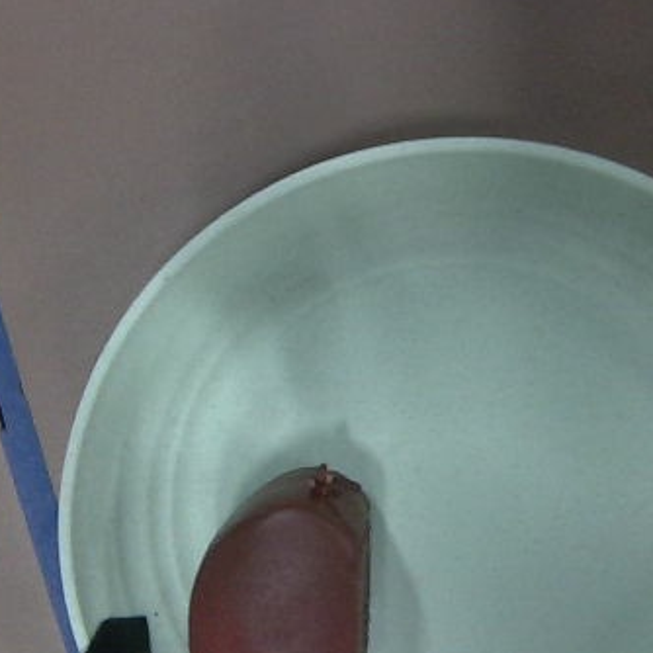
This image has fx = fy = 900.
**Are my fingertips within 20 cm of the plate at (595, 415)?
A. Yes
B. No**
A. Yes

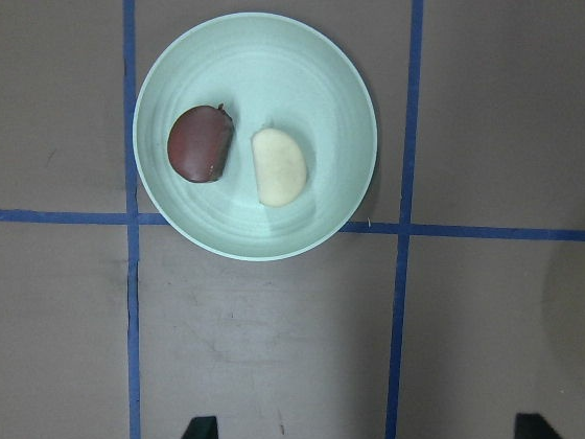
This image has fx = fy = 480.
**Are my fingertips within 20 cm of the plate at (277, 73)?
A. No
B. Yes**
A. No

